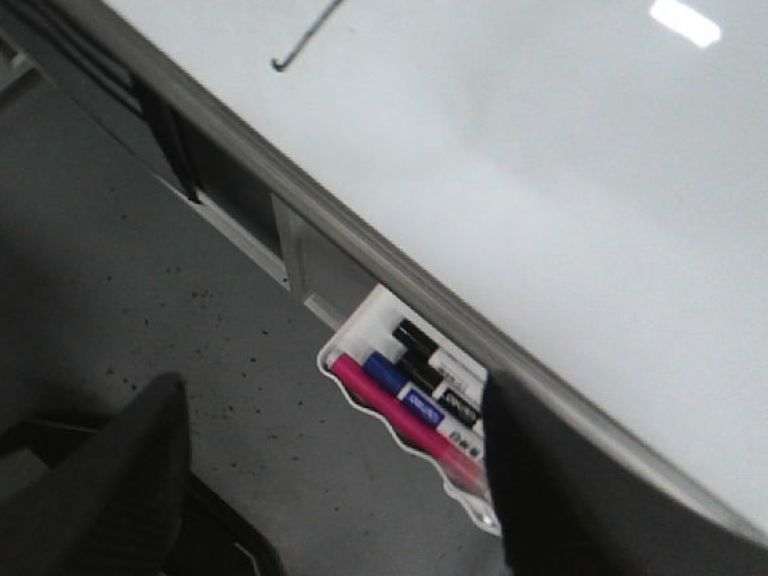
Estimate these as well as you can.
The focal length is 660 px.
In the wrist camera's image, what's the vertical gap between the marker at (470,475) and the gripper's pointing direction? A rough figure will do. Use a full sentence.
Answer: The TCP, moving up or down in the tool frame to center on the marker at (470,475), needs to go 21 cm down.
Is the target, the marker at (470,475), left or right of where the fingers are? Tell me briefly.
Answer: The marker at (470,475) is positioned to the gripper's right.
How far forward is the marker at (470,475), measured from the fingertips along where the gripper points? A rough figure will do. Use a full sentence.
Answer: Looking down the gripper's axis, the fingertips are behind the marker at (470,475) by 23 cm.
